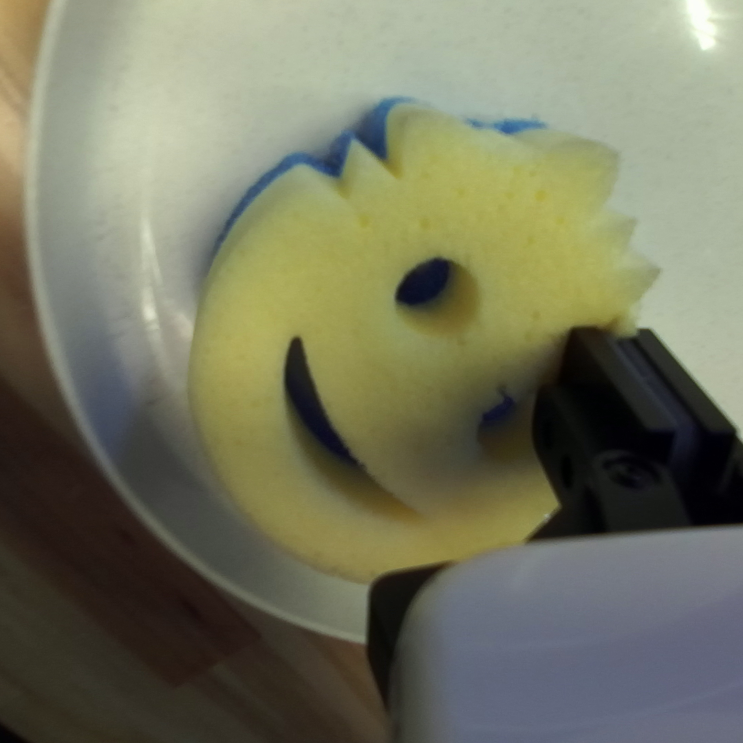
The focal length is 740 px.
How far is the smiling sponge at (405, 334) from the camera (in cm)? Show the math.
Physical size ≈ 10.2 cm
Edges: (307, 561), (496, 129)
Apparent size = sqrt((496 - 307)^2 + (561 - 129)^2) = 472 px
Distance = focal length * physical size / apparent size = 740 * 10.2 / 472 = 16.0 cm
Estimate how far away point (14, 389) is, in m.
0.18
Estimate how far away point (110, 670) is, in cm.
23.1
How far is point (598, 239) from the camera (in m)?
0.14
